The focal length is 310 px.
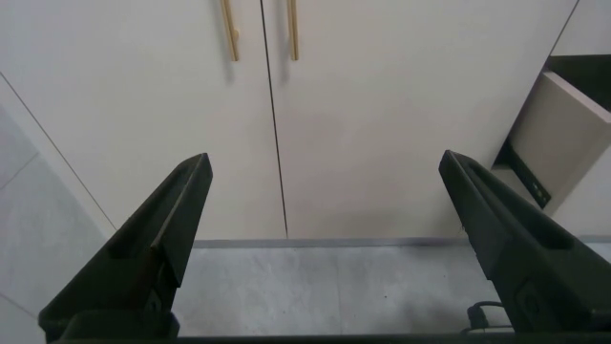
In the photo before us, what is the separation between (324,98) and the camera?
0.468m

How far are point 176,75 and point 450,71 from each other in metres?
0.389

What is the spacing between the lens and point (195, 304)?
27.77 inches

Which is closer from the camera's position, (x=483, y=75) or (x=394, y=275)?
(x=483, y=75)

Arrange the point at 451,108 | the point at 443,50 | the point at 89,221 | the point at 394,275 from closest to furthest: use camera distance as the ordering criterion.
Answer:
1. the point at 443,50
2. the point at 451,108
3. the point at 89,221
4. the point at 394,275

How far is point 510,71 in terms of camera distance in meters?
0.441

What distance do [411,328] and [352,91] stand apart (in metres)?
0.526

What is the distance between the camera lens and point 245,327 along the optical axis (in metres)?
0.670

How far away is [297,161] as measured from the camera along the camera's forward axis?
0.554 metres

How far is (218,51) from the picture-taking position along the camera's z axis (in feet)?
1.362

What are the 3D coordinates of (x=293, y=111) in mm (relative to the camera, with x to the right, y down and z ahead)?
(-15, -96, 482)

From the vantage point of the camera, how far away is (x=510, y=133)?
554 mm

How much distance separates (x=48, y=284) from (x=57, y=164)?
0.218 meters

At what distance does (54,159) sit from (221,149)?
297 mm

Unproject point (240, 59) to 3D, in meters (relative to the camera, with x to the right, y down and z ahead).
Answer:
(-0.086, -0.155, 0.424)

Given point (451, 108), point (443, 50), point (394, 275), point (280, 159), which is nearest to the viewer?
point (443, 50)

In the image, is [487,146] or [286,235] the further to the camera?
[286,235]

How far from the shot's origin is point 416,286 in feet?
2.390

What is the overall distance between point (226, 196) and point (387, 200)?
1.050 ft

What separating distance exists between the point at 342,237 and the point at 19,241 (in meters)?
0.594

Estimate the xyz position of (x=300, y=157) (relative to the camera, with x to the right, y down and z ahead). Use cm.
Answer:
(-0.5, -2.8, 54.7)

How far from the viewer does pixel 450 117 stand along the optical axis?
19.42 inches
